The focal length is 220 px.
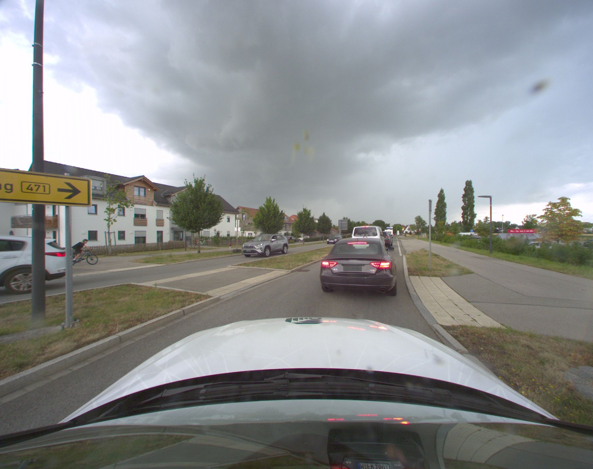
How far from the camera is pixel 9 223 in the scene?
2730cm

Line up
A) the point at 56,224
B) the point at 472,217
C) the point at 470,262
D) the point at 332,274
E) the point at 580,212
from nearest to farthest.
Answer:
the point at 332,274
the point at 470,262
the point at 580,212
the point at 56,224
the point at 472,217

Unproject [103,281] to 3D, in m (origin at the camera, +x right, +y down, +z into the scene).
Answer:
(-6.93, 1.69, 7.81)

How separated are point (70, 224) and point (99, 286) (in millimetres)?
23448

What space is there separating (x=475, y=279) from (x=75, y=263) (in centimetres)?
1245

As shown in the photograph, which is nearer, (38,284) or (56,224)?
(38,284)

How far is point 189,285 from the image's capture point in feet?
22.1

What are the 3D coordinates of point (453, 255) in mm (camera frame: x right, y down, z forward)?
(9612, 1404, 13989)

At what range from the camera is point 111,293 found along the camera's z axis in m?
5.78

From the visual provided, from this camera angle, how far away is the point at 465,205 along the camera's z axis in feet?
221

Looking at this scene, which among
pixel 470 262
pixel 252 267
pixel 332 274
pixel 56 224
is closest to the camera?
pixel 332 274

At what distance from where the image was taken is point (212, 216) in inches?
769

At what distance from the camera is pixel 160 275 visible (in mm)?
8773

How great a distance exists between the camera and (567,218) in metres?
16.5

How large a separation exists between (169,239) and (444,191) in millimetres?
74970

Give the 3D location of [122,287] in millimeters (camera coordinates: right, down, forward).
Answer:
(-5154, 1548, 6399)

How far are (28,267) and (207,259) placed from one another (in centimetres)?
876

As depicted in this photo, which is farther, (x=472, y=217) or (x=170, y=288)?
(x=472, y=217)

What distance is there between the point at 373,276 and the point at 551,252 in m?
18.4

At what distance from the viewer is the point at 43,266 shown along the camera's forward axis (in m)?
6.62

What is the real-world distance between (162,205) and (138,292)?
96.8 feet

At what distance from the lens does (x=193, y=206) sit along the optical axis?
19023 millimetres
